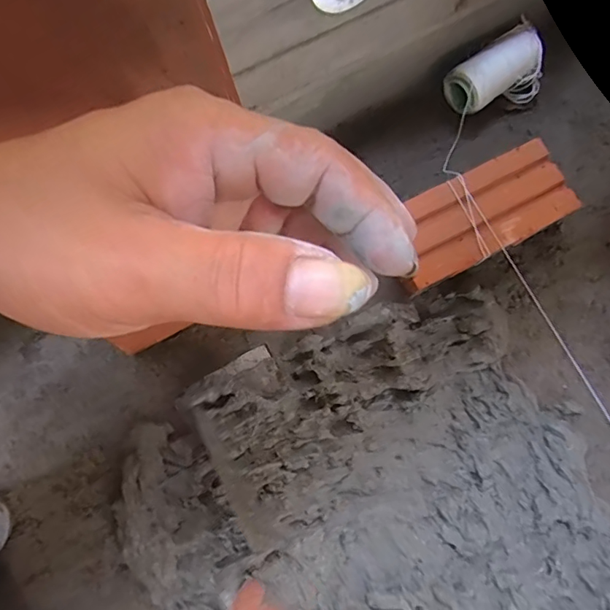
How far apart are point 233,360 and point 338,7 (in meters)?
0.363

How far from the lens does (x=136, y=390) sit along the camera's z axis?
1.736 ft

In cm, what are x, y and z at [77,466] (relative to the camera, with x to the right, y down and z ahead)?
(-24.4, 17.3, 51.4)

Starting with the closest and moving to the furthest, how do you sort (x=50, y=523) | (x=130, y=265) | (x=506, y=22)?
(x=130, y=265), (x=50, y=523), (x=506, y=22)

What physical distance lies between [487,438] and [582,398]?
12.0cm

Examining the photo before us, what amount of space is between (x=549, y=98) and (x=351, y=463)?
50.4cm

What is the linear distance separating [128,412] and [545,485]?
458 millimetres

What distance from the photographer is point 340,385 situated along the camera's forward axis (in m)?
0.522

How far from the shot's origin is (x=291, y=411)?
52.5 centimetres

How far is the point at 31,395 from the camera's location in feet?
1.725

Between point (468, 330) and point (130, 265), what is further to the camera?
point (468, 330)

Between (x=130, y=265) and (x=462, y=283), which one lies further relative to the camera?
(x=462, y=283)

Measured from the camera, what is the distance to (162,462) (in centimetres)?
50.6

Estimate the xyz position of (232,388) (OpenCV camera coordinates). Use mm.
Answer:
(-78, 89, 512)

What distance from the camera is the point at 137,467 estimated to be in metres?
0.506

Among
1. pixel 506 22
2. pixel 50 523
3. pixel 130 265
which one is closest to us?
pixel 130 265

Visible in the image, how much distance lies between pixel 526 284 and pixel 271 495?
1.222 ft

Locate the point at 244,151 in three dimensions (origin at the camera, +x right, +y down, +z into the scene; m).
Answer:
(-0.017, -0.042, 0.132)

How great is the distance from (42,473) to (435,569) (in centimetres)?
42.6

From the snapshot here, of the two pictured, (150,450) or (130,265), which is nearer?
(130,265)

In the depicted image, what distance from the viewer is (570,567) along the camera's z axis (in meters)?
0.508

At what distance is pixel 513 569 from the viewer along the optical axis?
50.1cm

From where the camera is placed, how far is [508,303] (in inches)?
21.77
